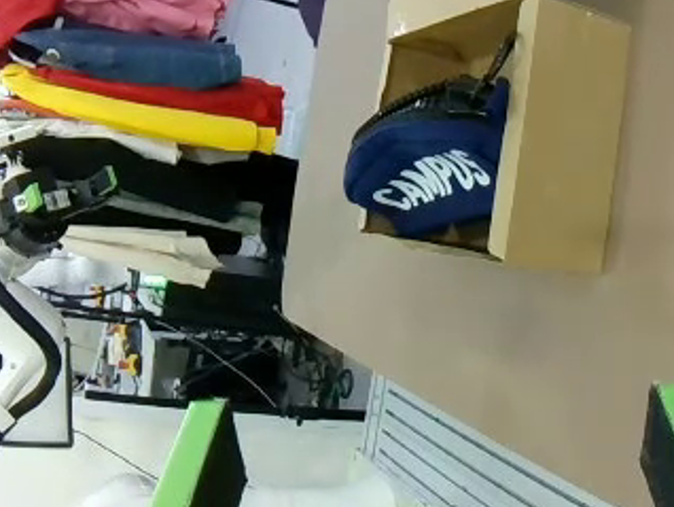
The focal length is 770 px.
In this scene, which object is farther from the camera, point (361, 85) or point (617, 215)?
point (361, 85)

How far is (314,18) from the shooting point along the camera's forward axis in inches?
64.08

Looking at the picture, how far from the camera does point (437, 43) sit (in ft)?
2.213

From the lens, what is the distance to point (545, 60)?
18.69 inches

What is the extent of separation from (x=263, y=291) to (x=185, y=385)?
68.1 cm

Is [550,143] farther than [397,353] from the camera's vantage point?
No

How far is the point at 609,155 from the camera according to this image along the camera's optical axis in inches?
19.74

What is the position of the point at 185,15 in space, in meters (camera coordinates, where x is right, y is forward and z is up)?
(-0.445, 2.098, 0.669)

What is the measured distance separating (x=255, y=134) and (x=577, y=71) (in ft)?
5.286

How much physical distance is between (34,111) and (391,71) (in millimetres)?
1540

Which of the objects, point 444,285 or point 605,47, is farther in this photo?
point 444,285

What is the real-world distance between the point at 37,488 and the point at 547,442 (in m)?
0.931

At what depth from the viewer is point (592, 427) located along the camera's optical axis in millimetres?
500

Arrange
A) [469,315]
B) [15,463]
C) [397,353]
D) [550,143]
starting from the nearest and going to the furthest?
[550,143] → [469,315] → [397,353] → [15,463]

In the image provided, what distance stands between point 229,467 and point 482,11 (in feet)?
1.569

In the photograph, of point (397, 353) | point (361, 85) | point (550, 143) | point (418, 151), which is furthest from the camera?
point (361, 85)

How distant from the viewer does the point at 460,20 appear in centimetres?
58.1

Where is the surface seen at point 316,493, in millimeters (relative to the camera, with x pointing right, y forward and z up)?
(-32, 1006, -324)

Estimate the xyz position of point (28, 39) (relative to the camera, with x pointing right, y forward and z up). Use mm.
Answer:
(-849, 1914, 558)

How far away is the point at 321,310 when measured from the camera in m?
0.990

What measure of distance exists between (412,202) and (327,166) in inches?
17.02

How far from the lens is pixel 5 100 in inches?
77.80

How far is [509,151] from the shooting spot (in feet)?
1.577
